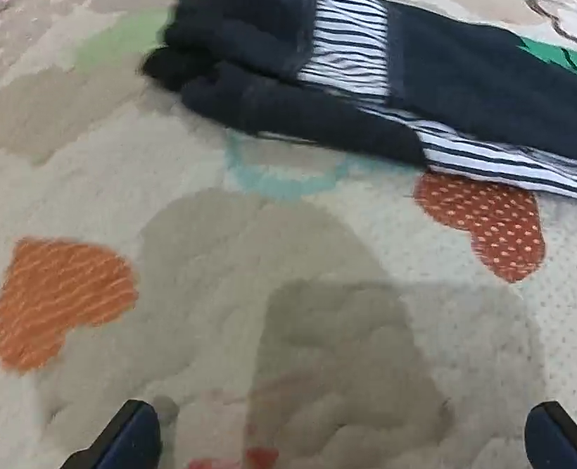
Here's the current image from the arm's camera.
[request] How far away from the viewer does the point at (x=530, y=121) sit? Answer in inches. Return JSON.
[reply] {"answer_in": 7.7}
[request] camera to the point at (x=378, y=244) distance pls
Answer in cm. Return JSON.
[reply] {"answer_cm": 16.7}
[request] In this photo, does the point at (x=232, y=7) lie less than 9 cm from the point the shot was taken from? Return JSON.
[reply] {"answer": false}
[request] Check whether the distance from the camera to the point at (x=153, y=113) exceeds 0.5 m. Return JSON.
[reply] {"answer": false}
